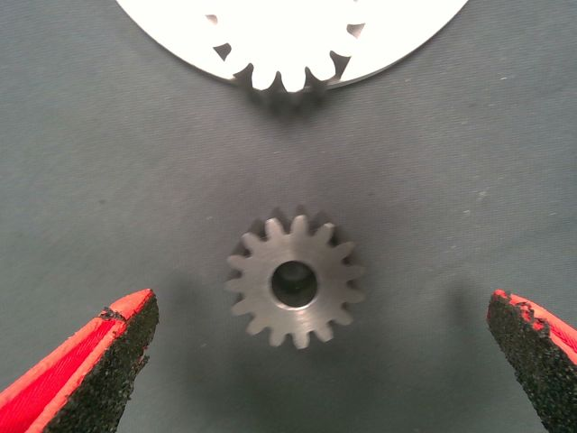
need distance the point at (151, 160) to the gear near (296, 280)
About 6.8 centimeters
Could you estimate how far the point at (377, 271) is from the camera?
About 12.8 centimeters
Camera distance of the gear near (296, 280)?
About 12.6 centimeters
In three-dimensional space, how far apart are the point at (377, 271) and the point at (209, 145)?
About 7.6 centimeters
